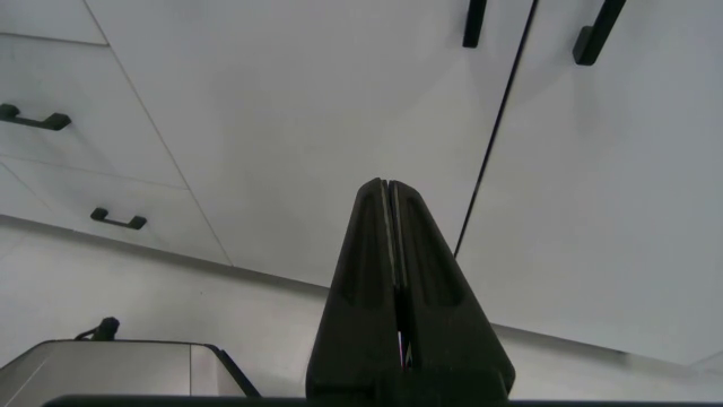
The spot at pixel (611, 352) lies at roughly 70.6 centimeters from the camera.
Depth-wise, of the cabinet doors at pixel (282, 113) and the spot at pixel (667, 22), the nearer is the spot at pixel (667, 22).
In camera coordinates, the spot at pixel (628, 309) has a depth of 53.8 centimeters.
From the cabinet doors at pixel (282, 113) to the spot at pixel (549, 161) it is 28.0 centimeters.
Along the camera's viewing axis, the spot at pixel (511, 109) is 33.9 centimeters out.
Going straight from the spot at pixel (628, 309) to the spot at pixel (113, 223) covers 84.4 centimeters.
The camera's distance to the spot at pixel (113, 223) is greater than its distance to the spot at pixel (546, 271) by 12.9 centimeters.
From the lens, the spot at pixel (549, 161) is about 37.3 centimeters away.
